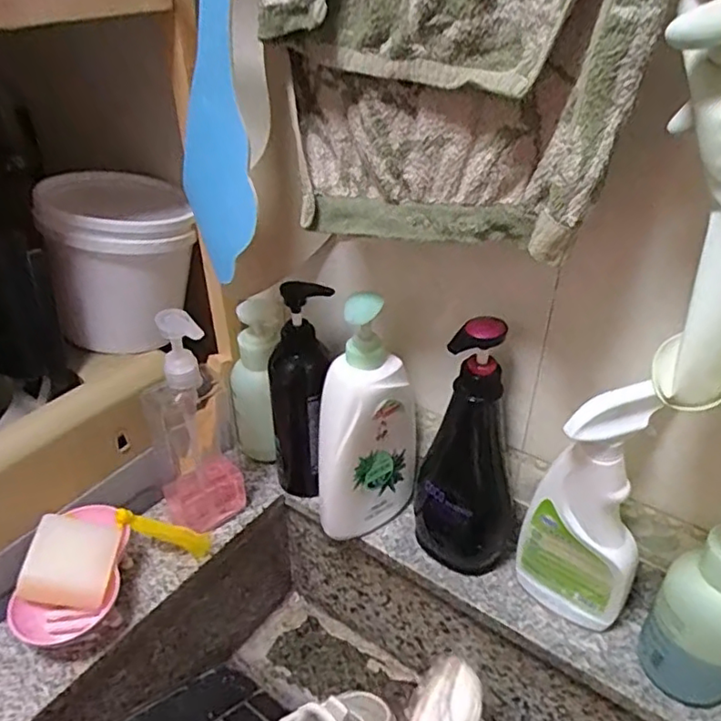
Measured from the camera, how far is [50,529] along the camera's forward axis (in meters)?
0.571

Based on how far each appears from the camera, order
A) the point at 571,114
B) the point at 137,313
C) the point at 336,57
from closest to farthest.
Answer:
the point at 571,114 → the point at 336,57 → the point at 137,313

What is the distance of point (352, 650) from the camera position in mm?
793

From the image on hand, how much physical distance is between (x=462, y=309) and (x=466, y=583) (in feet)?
0.908

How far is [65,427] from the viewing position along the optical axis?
0.624 m

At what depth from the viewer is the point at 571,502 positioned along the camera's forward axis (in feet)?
1.675

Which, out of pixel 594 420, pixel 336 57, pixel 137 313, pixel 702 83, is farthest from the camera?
pixel 137 313

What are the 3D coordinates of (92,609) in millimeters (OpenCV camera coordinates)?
(-252, 234, 581)

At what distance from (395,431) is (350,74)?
33.7 centimetres

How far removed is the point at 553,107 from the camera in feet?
1.190

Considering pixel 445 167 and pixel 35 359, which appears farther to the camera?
pixel 35 359

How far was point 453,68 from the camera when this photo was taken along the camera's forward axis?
1.208ft

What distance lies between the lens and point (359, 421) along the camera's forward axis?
22.50 inches

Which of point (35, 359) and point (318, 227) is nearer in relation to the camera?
point (318, 227)

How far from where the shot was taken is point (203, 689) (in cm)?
71.9

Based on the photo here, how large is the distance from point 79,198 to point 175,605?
1.561 ft

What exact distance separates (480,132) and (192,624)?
0.580m

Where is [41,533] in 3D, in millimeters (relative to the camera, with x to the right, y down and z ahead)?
(-291, 158, 565)

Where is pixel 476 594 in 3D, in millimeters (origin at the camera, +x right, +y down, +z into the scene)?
(115, 231, 612)

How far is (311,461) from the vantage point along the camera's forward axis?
27.01 inches

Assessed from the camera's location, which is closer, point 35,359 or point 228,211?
point 228,211

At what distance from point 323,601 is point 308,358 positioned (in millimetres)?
370

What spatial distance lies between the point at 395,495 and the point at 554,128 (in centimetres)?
42.9
